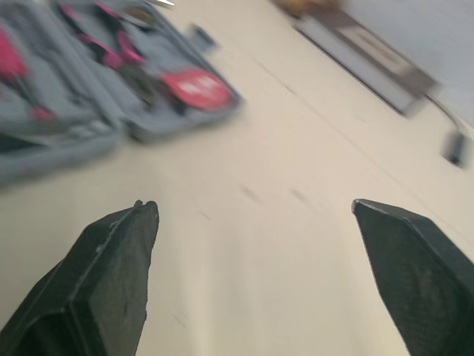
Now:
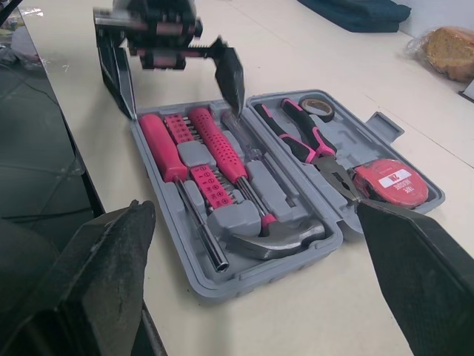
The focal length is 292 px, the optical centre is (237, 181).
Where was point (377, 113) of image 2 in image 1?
[194, 26]
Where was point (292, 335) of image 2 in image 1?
[53, 221]
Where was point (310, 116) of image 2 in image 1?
[122, 22]
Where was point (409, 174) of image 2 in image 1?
[214, 82]
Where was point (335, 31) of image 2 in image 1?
out of view
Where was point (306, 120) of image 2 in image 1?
[116, 26]
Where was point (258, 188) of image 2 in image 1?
[34, 86]
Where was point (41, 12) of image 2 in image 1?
out of view
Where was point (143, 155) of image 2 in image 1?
out of view
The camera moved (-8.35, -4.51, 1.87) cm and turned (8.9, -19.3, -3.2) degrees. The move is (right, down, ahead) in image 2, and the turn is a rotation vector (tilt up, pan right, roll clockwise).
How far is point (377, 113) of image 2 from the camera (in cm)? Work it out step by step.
Same point in image 1: (194, 26)
Lens distortion: small
Without the rotation = (194, 26) rotated by (-8.9, 19.3, 3.2) degrees = (300, 80)
Disparity in x = 300 - 377 = -77 px
Pixels from centre = 300 - 237 = 63 px
Depth = (focal length × move right - pixels from centre × move ahead) / disparity = (292 × (-8.35) - 63 × 1.87) / (-77) = (-2438.2 - 117.81) / (-77) = -2556.01 / (-77) = 33.2 cm
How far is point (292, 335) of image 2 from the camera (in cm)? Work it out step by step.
Same point in image 1: (53, 221)
Lens distortion: small
Without the rotation = (53, 221) rotated by (-8.9, 19.3, 3.2) degrees = (164, 253)
Disparity in x = 164 - 292 = -128 px
Pixels from centre = 164 - 237 = -73 px
Depth = (focal length × move right - pixels from centre × move ahead) / disparity = (292 × (-8.35) - (-73) × 1.87) / (-128) = (-2438.2 - (-136.51)) / (-128) = -2301.69 / (-128) = 18.0 cm
